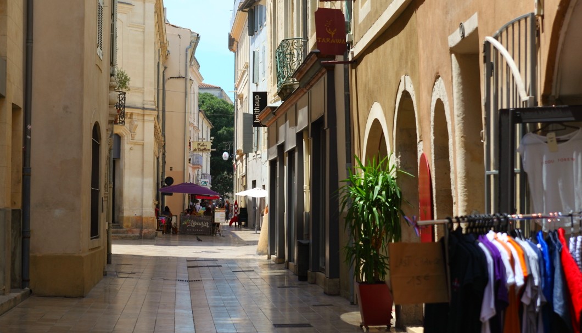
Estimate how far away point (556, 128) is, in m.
5.746
